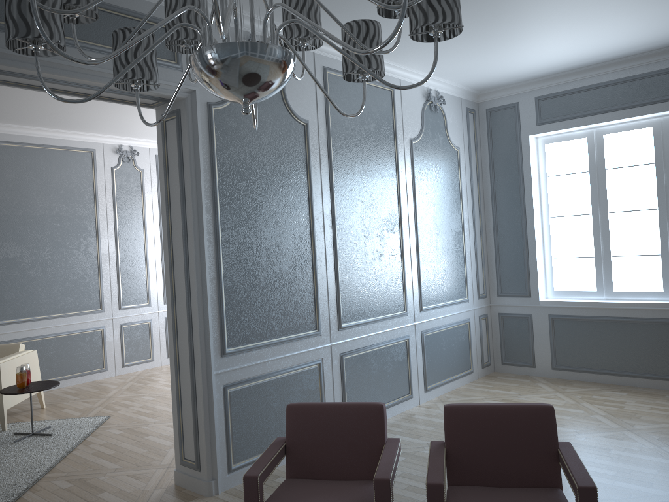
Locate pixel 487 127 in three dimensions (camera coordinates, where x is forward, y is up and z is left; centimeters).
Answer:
(568, 111, -150)

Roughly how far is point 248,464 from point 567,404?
256cm

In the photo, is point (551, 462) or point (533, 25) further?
point (533, 25)

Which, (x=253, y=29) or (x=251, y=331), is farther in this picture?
(x=251, y=331)

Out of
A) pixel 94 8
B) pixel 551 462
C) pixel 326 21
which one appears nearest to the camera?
pixel 94 8

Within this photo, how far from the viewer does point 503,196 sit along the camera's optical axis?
5595 millimetres

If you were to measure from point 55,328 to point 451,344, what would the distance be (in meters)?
4.11

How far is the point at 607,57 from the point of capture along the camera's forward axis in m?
4.75

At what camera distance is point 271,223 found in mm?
3596

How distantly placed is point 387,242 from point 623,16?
223 centimetres

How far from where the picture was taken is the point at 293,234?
3.74 metres

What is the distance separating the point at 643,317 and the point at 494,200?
1.67 m

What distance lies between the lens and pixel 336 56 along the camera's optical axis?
4.14 meters

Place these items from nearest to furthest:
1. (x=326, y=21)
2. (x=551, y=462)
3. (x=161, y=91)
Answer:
(x=551, y=462) → (x=161, y=91) → (x=326, y=21)

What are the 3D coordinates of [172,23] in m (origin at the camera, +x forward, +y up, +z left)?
(1.61, 0.60, 0.45)

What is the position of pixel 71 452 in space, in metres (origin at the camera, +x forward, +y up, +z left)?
(4.04, -1.47, 1.83)

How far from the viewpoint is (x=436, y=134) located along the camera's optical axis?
16.8 feet

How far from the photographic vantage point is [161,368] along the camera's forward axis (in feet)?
22.7

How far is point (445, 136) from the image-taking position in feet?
17.2

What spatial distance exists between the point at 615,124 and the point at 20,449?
5.41 meters

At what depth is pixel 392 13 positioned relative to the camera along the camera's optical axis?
1547 millimetres

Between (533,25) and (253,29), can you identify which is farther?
(533,25)

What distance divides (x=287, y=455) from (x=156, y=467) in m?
1.50
